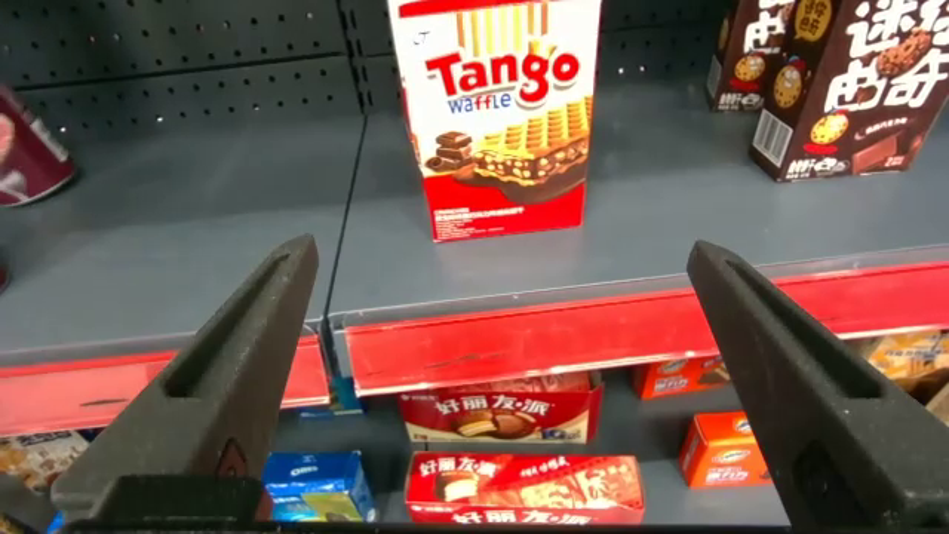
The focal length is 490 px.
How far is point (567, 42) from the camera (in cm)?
25.1
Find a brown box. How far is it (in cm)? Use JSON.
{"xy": [854, 94], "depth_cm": 29.2}
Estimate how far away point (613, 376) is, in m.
0.684
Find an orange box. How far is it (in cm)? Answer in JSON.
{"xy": [719, 459], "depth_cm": 54.1}
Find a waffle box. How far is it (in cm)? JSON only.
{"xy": [498, 54], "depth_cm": 24.6}
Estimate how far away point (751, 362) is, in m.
0.095
